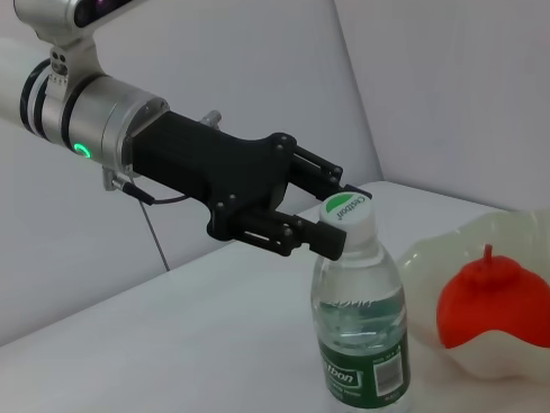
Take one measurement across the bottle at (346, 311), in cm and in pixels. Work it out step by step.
True span ≈ 6.2 cm
Endpoints: (313, 315), (404, 305)
Apparent span = sqrt((404 - 313)^2 + (315 - 305)^2) = 92 px
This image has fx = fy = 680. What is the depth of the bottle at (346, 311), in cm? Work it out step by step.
Distance = focal length * true span / apparent span = 680 * 6.2 / 92 = 45.8 cm
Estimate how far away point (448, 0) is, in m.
0.700
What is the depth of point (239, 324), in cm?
70.5
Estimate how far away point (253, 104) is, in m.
0.928
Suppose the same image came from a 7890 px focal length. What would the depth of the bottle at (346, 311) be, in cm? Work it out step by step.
Distance = focal length * true span / apparent span = 7890 * 6.2 / 92 = 531.7 cm
